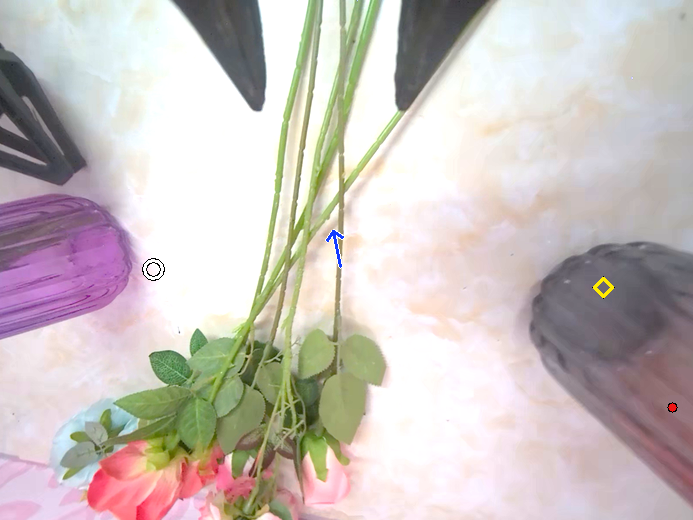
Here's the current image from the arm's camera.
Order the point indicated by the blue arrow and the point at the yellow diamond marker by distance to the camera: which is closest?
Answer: point at the yellow diamond marker
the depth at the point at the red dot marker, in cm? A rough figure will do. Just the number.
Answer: 12
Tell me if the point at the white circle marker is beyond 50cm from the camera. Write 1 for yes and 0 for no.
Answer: 0
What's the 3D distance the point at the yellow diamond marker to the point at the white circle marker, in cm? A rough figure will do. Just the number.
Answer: 36
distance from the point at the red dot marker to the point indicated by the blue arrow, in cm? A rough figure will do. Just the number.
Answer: 20
